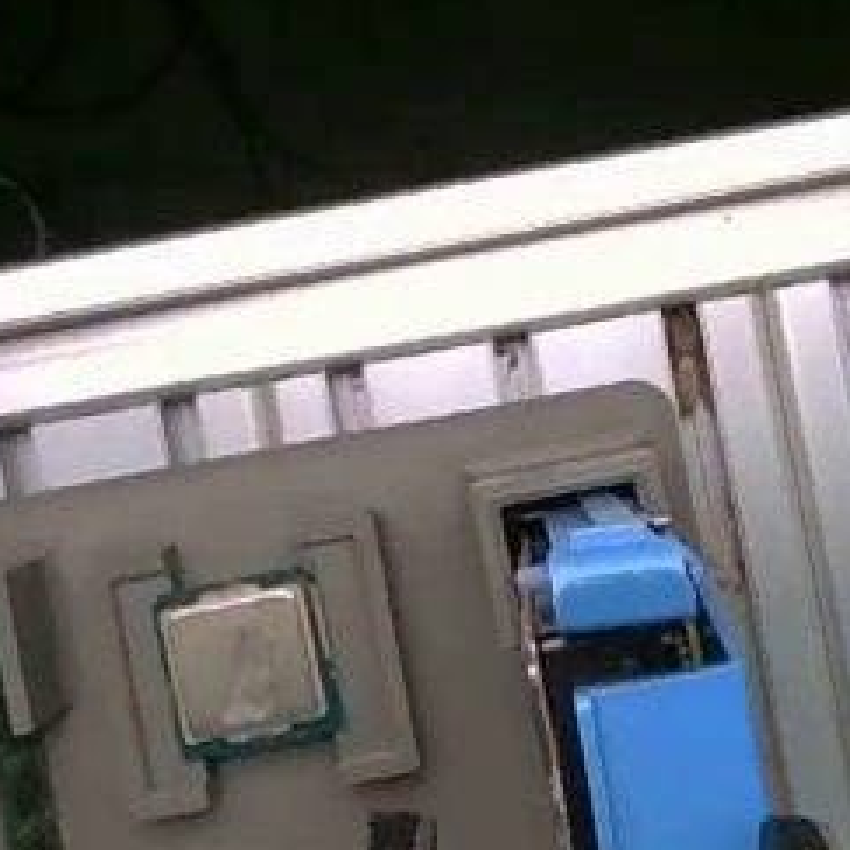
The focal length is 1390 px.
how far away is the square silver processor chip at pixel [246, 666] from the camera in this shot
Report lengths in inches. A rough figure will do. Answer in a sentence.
I'd estimate 12 inches.
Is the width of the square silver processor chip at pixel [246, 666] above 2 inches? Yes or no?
No.
